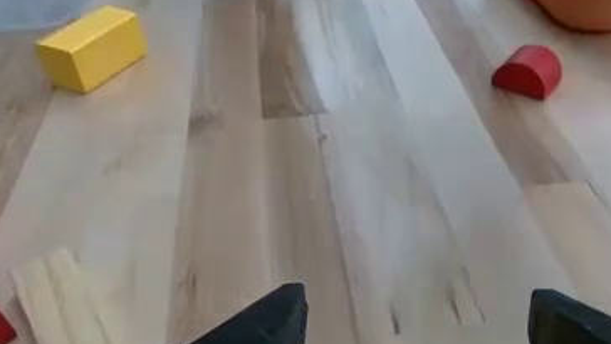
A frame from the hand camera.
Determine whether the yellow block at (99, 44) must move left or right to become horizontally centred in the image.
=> Right.
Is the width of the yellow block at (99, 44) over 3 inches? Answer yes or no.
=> No.
